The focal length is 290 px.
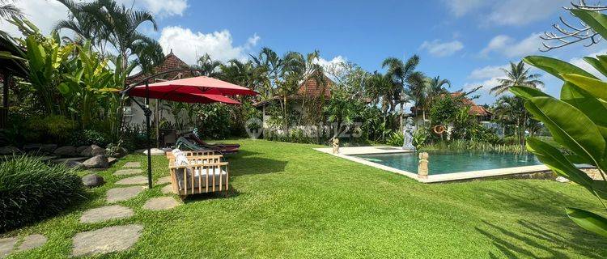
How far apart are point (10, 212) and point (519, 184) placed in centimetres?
1121

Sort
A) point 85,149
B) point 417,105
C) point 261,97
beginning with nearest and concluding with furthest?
point 85,149
point 261,97
point 417,105

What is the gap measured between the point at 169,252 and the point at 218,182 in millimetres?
1921

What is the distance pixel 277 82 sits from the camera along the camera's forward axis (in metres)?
18.6

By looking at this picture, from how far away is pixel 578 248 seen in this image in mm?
4020

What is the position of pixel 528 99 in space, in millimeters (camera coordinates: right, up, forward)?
(859, 113, 1095)

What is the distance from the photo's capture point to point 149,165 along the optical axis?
555 cm

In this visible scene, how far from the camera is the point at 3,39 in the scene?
25.3 feet

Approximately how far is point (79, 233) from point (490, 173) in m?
10.5

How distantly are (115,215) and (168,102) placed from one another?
1458cm

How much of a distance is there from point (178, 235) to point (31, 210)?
7.21 feet

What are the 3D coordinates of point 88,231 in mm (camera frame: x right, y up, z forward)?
(-2823, -1334, 3771)

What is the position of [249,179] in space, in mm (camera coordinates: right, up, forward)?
(-1232, -1139, 6570)

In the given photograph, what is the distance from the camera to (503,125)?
84.4 feet

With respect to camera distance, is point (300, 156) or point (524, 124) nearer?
point (300, 156)

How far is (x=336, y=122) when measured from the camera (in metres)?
19.9

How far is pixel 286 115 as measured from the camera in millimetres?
19062

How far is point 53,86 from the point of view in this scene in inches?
349

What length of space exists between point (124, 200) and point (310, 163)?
18.4 feet

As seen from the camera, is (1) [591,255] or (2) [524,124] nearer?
(1) [591,255]

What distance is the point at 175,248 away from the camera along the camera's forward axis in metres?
3.35

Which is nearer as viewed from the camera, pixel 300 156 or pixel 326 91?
pixel 300 156

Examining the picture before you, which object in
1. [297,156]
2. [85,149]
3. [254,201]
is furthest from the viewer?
[297,156]
